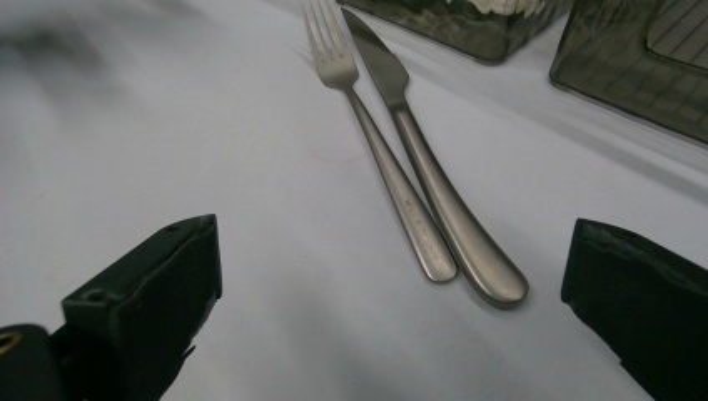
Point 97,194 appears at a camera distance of 7.3 in.
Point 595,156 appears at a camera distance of 6.4 in.
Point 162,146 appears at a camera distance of 8.0 in.
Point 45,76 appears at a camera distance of 10.5 in.
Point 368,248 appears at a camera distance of 5.8 in.
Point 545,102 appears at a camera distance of 7.4 in.
